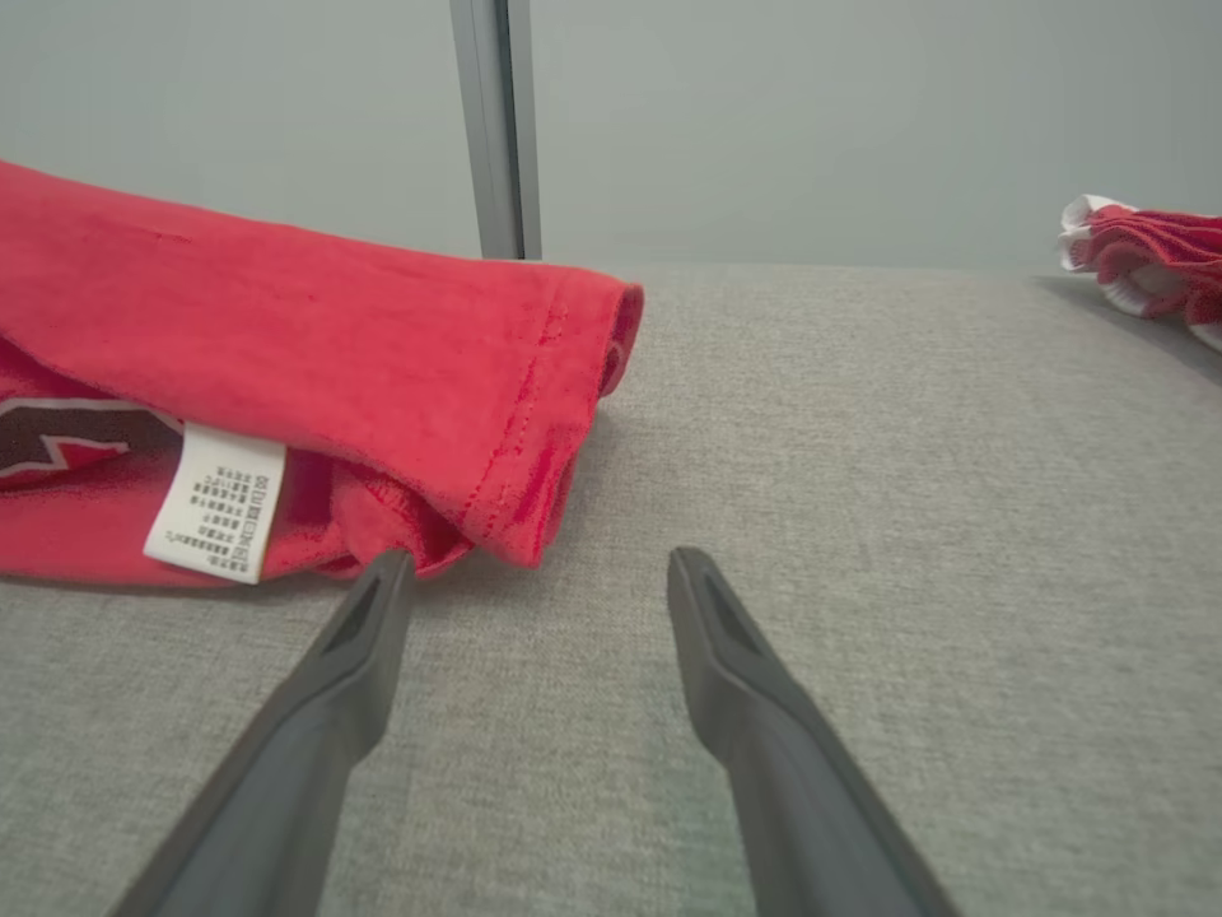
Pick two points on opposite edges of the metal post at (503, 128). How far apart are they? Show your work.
True size ≈ 6.4 cm
Edges: (467, 131), (534, 127)
Apparent size = √((534 − 467)² + (131 − 127)²) = 67 px
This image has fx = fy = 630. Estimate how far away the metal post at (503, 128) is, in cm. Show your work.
Depth = focal length × true size ÷ apparent size = 630 × 6.4 ÷ 67 = 60.2 cm
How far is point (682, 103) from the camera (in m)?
0.534
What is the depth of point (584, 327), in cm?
13.2
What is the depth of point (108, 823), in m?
0.106
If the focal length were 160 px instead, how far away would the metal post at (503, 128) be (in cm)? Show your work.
Depth = focal length × true size ÷ apparent size = 160 × 6.4 ÷ 67 = 15.3 cm
